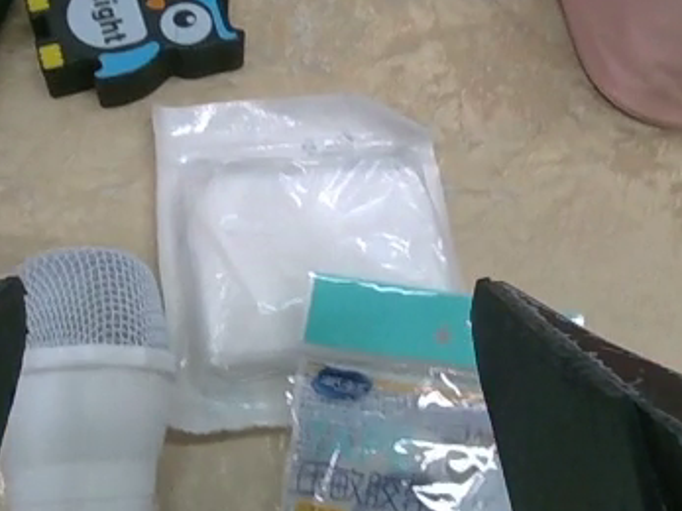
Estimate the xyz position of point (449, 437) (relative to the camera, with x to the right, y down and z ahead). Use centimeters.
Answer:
(2.8, 4.8, 21.2)

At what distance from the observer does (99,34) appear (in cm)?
24.6

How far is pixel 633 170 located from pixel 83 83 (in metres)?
0.19

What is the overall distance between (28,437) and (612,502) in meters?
0.13

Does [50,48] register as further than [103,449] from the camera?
Yes

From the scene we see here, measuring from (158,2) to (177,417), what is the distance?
0.14 meters

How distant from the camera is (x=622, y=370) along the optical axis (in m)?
0.10

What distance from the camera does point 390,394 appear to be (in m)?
0.22

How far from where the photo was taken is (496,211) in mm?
261

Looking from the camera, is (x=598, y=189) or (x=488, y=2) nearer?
(x=598, y=189)

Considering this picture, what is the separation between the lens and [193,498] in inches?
8.39

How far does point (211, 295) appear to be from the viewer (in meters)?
0.22

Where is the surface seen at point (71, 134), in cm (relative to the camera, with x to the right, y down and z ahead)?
(-9.1, -4.1, 25.1)

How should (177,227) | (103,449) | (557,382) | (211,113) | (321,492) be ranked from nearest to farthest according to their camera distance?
(557,382), (103,449), (321,492), (177,227), (211,113)

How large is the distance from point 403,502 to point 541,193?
117 millimetres

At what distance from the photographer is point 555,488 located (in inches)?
4.36

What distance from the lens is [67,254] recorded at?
191 millimetres

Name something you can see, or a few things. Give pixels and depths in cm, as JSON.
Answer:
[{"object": "white microphone", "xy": [89, 447], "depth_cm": 17.8}]
